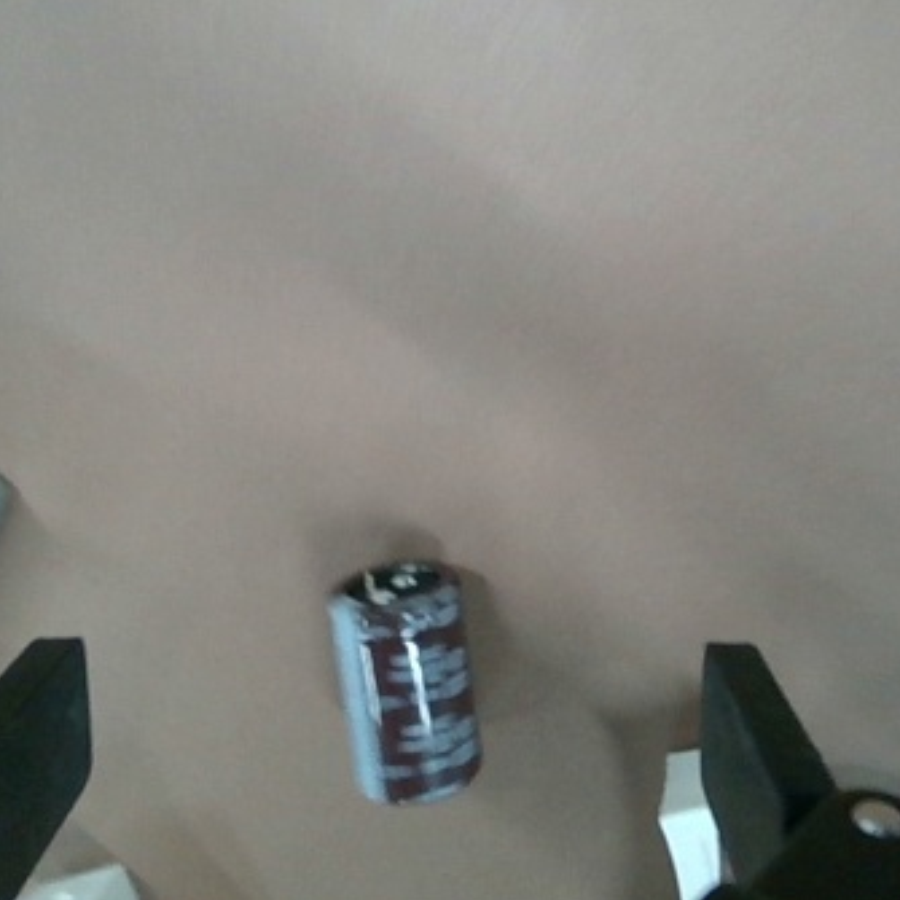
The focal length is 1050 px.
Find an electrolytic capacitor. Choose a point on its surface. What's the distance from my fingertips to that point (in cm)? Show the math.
Where the fingertips would meet: at (394, 698), depth ≈ 16.4 cm
Electrolytic capacitor: at (407, 681), depth ≈ 23.4 cm
Forward = object depth - fingertip depth = 23.4 - 16.4 = 7.0 cm
Right of the fingertips ≈ -0.2 cm
Down from the fingertips ≈ 2.2 cm
Straight-line distance = sqrt(forward^2 + right^2 + down^2) = sqrt(7.0^2 + (-0.2)^2 + 2.2^2) = 7.3 cm
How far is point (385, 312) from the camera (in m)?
0.24
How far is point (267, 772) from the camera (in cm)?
26.8
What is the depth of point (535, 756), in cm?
25.3
